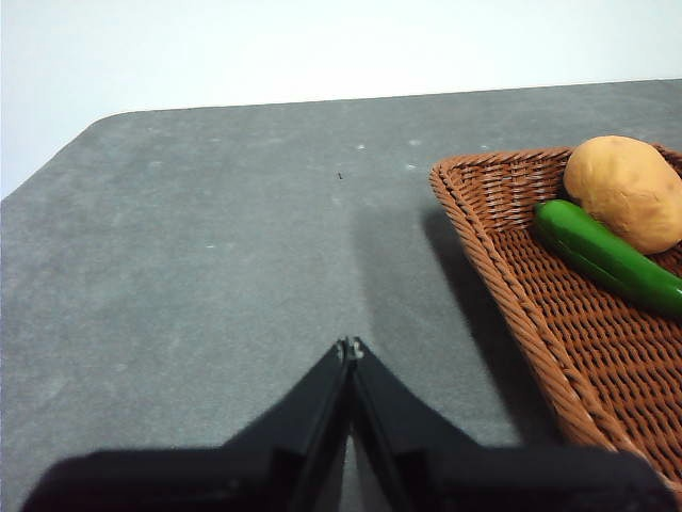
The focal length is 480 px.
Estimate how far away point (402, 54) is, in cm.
72.2
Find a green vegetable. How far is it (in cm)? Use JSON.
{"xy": [607, 257], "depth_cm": 30.5}
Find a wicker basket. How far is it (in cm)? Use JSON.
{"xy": [502, 266], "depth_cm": 25.2}
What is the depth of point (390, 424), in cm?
8.6
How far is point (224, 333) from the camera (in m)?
0.311
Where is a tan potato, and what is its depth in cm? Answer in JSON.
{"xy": [628, 189], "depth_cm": 31.8}
